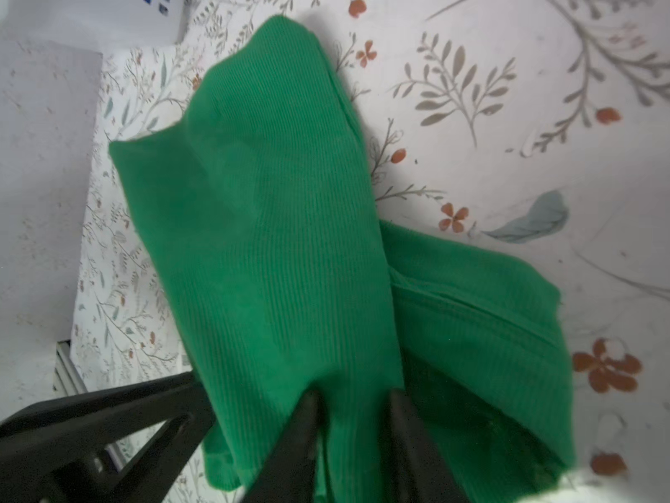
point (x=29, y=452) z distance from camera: 0.102 m.
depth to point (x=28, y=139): 0.415 m.
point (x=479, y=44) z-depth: 0.109 m.
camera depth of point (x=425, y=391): 0.106 m.
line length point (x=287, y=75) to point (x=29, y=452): 0.170 m.
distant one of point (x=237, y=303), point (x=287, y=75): Point (x=287, y=75).
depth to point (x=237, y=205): 0.132 m.
